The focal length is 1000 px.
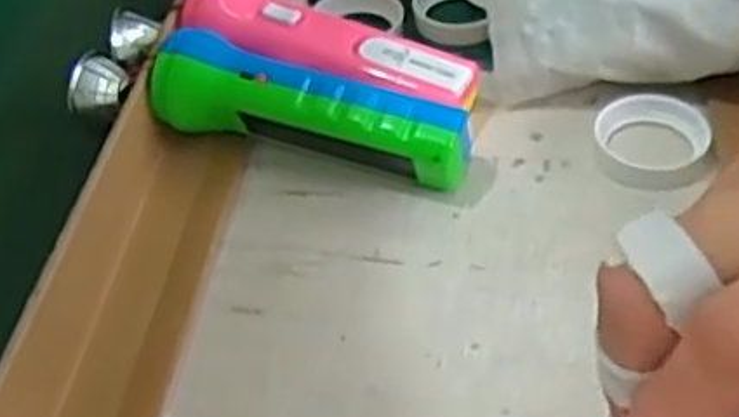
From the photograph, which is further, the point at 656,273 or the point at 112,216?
the point at 112,216

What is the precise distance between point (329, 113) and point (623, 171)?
14.3 centimetres

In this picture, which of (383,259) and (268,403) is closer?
(268,403)

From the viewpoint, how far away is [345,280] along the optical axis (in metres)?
0.449

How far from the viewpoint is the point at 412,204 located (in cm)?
47.9

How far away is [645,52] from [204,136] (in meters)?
0.224

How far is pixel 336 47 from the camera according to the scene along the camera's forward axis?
510 mm

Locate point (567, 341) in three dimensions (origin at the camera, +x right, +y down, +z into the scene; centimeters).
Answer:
(8.2, 5.5, 41.5)

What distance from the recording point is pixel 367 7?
597 mm

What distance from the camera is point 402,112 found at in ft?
1.535

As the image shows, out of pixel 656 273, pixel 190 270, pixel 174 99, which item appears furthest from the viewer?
pixel 174 99

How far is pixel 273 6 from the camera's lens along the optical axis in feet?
1.718

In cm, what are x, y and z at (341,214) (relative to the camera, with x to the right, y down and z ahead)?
(-1.3, 0.3, 47.7)

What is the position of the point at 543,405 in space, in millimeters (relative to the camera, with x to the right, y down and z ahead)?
(68, 77, 394)

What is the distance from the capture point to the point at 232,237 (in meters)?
0.474

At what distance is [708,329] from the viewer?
0.595ft

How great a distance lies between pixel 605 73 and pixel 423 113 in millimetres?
103

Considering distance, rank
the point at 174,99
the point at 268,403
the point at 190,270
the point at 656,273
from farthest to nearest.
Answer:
1. the point at 174,99
2. the point at 190,270
3. the point at 268,403
4. the point at 656,273

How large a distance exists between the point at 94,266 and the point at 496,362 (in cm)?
17.1

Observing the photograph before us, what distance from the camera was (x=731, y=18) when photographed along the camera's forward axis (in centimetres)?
46.7

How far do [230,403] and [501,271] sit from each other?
0.132 meters

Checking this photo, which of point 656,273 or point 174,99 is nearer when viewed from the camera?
point 656,273

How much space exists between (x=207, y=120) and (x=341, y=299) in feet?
0.408
